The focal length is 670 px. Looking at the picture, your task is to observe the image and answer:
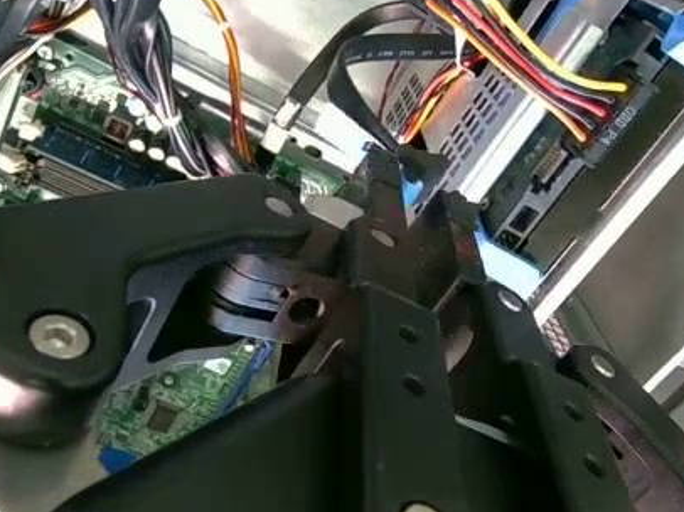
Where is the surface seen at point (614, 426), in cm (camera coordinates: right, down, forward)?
(4.4, 2.8, 10.6)

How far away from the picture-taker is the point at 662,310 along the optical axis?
0.239 metres

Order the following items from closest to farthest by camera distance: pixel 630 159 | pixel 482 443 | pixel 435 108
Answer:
pixel 482 443
pixel 630 159
pixel 435 108

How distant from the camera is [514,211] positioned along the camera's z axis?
185 mm

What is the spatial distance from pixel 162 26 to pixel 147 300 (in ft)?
0.542

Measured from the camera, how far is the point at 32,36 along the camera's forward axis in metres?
0.268

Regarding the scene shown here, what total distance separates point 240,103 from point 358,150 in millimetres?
72

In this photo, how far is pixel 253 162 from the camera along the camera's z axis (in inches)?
10.62

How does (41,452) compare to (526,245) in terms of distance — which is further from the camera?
(526,245)

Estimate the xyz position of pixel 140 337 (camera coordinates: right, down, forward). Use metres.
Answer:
(-0.028, 0.011, 0.094)

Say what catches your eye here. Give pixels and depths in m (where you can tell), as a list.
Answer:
- flat black cable connector (422, 165)
- disk (521, 108): 0.181 m

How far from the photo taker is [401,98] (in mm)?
274

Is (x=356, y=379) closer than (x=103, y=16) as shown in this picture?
Yes

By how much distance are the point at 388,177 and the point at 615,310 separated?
155 mm

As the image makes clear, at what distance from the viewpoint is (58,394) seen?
6.6cm

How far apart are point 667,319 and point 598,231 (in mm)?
70

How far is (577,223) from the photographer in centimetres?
18.9

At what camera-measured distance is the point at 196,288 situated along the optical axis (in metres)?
0.104
